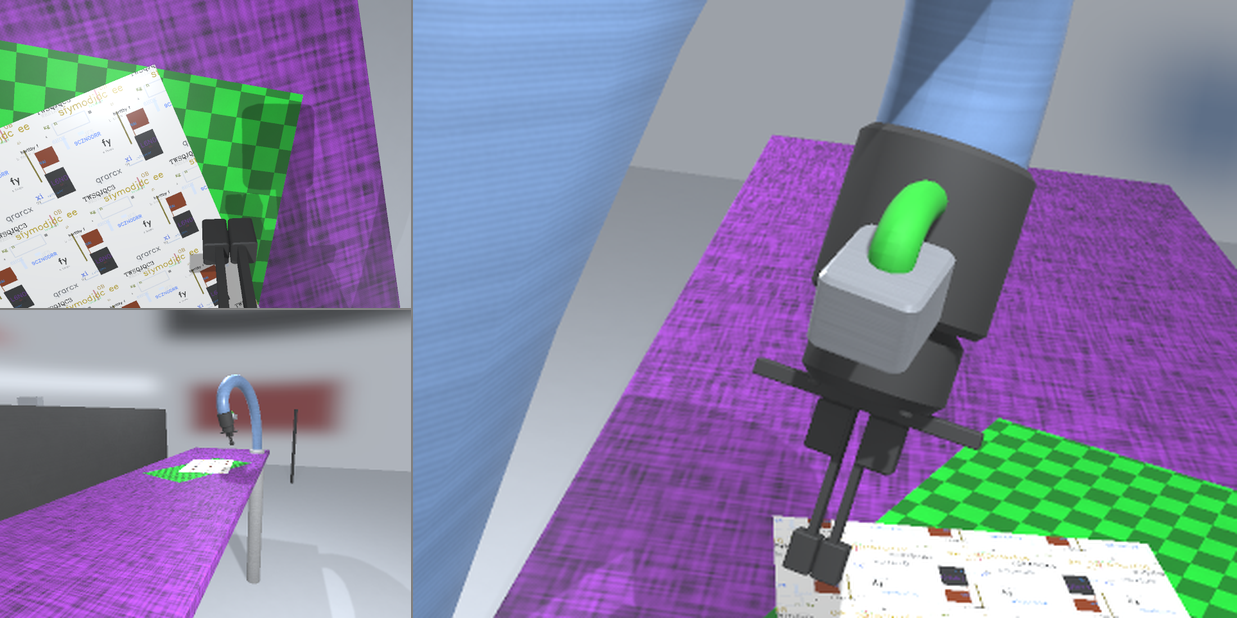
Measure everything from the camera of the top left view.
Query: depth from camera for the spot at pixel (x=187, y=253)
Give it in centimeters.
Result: The camera is 22 centimeters from the spot at pixel (x=187, y=253).
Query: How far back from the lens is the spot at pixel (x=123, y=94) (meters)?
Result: That's 0.20 meters.
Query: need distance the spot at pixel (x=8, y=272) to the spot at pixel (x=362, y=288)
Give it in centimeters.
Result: It comes to 28 centimeters.
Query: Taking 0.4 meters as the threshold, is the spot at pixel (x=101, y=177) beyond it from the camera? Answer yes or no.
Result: no
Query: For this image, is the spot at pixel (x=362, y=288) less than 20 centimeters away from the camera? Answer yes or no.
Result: no
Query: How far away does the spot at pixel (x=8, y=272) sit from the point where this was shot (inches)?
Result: Looks like 8 inches.
